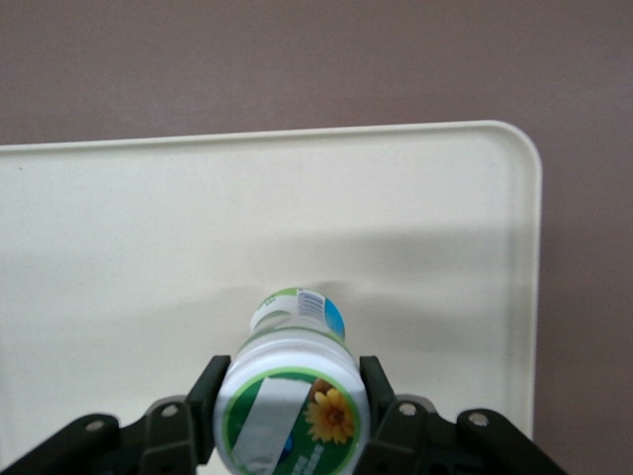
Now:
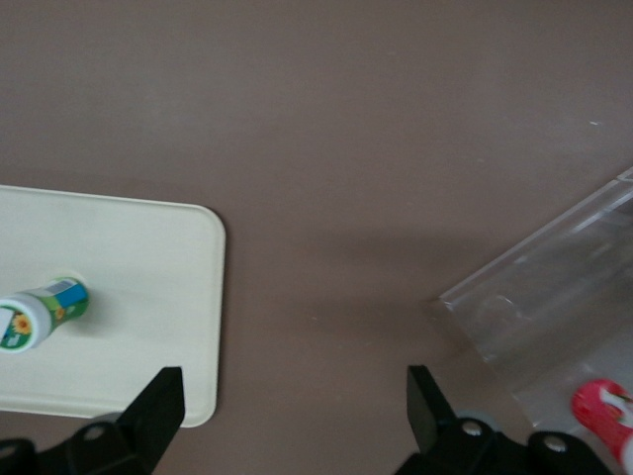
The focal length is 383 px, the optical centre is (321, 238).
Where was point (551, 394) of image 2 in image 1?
out of view
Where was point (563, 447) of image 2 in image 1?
on the gripper
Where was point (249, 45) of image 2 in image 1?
out of view
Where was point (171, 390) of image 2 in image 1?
on the gripper
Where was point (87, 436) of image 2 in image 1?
on the gripper
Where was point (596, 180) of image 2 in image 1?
out of view
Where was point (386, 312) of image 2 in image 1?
out of view
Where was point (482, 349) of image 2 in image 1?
out of view
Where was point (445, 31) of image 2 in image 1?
out of view
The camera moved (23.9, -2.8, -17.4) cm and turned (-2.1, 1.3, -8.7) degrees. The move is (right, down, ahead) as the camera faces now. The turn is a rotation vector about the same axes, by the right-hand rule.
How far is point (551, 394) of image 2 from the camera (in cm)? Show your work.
Match in image 1: out of view, so can't triangulate
Depth by eye: about 45.4 cm
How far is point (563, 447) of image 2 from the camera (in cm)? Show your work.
Match in image 1: it moves with the camera, so can't triangulate
Depth by eye: about 8.7 cm
